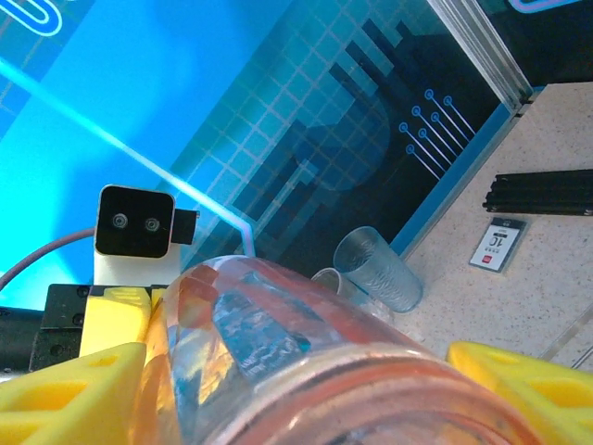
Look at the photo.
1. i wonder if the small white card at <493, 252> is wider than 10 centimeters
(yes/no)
no
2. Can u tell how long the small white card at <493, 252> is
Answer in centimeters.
approximately 8.1 centimeters
